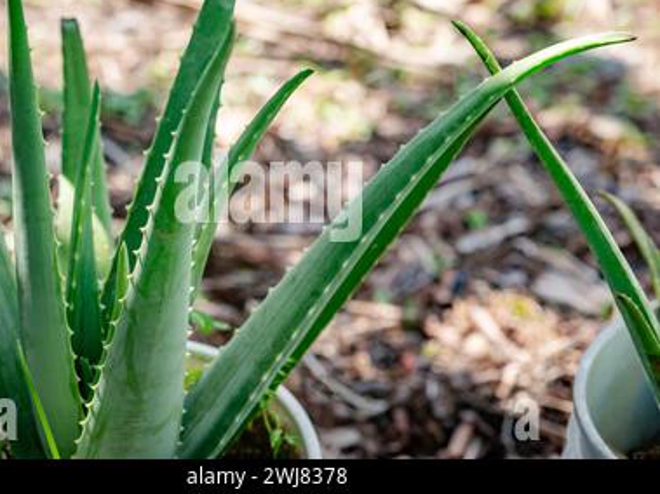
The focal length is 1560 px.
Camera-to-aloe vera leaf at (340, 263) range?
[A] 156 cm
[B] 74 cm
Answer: B
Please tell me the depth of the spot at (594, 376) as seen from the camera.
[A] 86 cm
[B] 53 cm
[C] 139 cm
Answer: A
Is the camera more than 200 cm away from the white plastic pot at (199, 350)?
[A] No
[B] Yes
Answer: A
